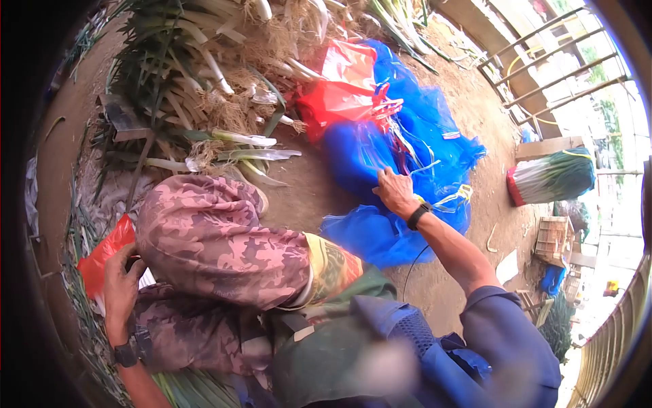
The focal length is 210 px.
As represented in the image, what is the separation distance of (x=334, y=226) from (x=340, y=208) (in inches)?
2.93

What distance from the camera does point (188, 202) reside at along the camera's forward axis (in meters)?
0.199

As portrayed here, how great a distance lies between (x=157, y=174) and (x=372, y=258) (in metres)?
0.888

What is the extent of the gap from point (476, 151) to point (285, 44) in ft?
3.011

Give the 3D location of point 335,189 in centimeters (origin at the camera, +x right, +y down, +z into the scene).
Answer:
(-1.8, -6.3, 73.7)

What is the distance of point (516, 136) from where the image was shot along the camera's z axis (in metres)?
1.074

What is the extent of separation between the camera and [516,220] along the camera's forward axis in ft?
3.655

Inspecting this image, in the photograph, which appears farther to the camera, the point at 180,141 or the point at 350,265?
the point at 180,141

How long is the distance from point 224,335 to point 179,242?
0.270 metres

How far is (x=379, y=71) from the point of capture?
712 mm

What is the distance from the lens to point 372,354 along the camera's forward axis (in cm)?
21.9

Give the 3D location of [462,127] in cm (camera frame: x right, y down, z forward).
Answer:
(63.4, -41.9, 89.8)

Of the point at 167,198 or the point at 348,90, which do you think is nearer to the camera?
the point at 167,198

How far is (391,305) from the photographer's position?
27.5cm

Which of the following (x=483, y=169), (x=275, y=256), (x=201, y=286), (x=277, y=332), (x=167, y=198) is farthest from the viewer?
(x=483, y=169)

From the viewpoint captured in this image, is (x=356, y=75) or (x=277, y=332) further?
(x=356, y=75)

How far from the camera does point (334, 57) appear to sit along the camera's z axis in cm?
54.9

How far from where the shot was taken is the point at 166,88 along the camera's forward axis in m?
0.409

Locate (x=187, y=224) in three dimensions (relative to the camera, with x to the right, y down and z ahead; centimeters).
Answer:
(-17.7, 2.0, 19.4)

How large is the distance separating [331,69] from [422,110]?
401mm

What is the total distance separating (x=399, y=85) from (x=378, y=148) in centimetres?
36.6

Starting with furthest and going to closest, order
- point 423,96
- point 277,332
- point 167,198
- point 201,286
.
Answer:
point 423,96
point 277,332
point 201,286
point 167,198

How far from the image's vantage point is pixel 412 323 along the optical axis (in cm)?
23.3
